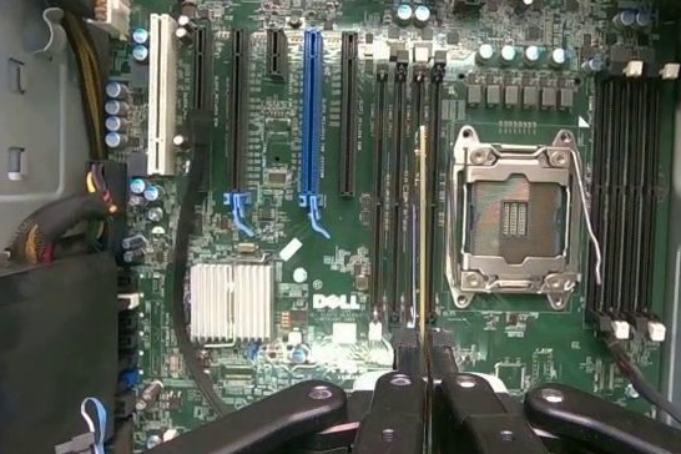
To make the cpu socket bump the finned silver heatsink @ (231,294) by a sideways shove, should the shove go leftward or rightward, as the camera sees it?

Leftward

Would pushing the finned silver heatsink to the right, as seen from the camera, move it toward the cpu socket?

Yes

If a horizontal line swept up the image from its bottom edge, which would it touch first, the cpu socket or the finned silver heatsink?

The finned silver heatsink

